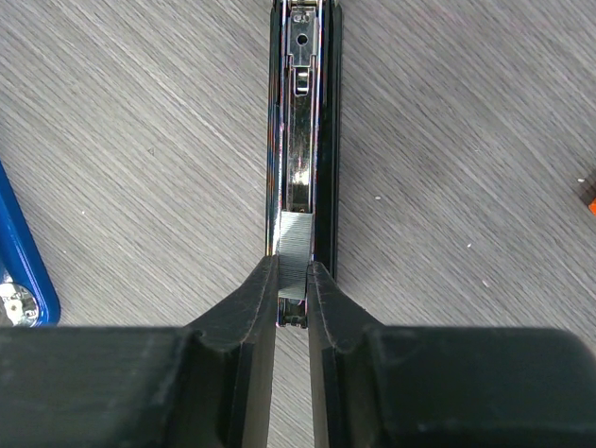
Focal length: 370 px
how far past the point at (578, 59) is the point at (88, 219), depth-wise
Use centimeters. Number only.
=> 3.7
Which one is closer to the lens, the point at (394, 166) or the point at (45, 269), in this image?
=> point at (394, 166)
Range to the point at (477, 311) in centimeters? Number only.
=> 18.6
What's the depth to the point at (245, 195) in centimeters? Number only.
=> 18.6
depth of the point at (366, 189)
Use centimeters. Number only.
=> 17.9
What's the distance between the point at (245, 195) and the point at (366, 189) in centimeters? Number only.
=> 6.0
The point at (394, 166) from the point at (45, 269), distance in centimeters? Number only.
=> 19.6
